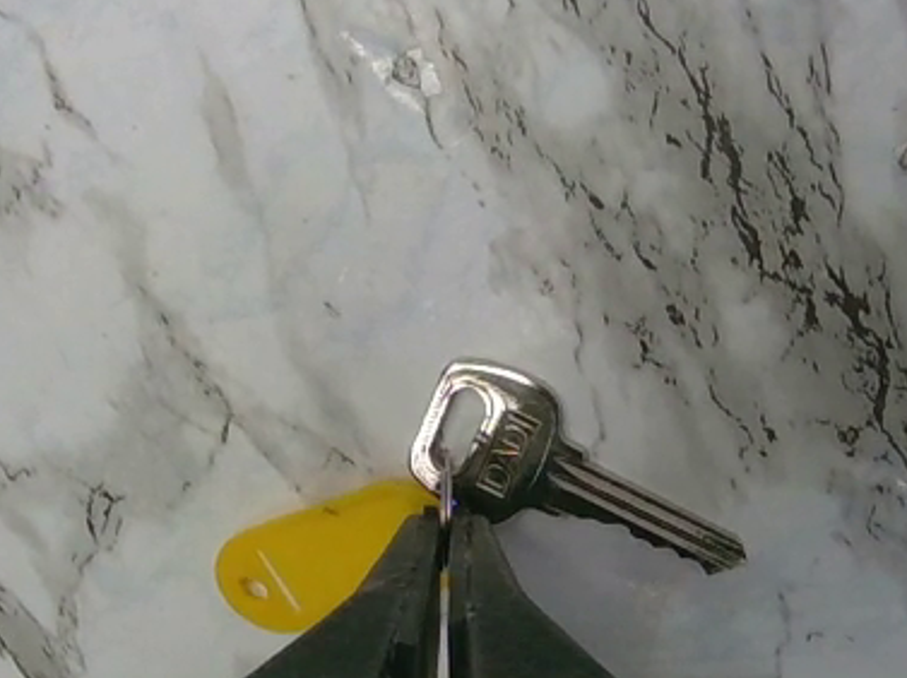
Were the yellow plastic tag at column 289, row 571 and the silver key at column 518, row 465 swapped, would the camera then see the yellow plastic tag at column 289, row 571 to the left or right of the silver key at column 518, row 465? Right.
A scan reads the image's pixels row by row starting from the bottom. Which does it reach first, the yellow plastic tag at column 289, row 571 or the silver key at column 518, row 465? The yellow plastic tag.
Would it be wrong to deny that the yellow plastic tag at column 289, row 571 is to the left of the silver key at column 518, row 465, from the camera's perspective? Yes.
